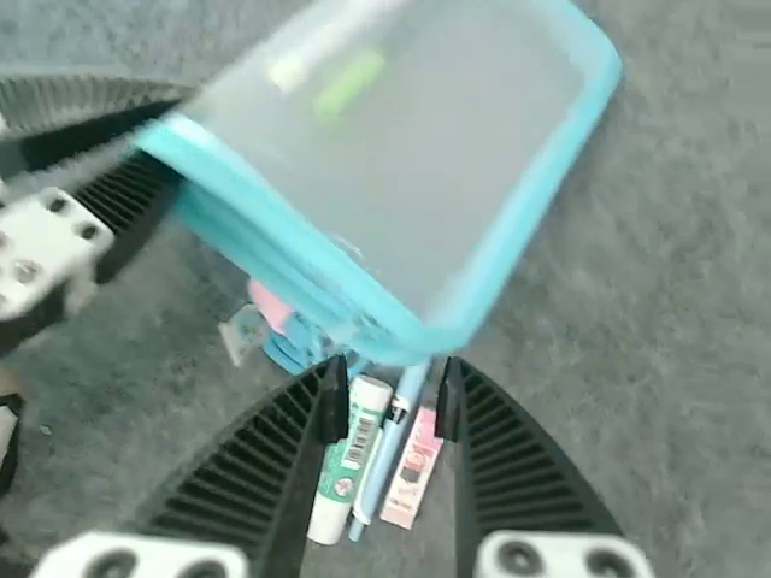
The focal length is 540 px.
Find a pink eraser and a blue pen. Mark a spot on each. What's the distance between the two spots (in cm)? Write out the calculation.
Pink eraser: pixel (413, 469), depth ≈ 27.4 cm
Blue pen: pixel (384, 456), depth ≈ 27.1 cm
Offset in the image plane ≈ 1.6 cm
Depth offset = 27.4 - 27.1 = 0.3 cm
Total distance = sqrt(offset in the image plane^2 + depth offset^2) = sqrt(1.6^2 + 0.3^2) = 1.6 cm
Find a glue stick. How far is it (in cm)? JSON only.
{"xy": [342, 464], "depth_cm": 26.6}
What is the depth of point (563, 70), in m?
0.264
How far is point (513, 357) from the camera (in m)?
0.285
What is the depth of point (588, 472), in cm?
28.9
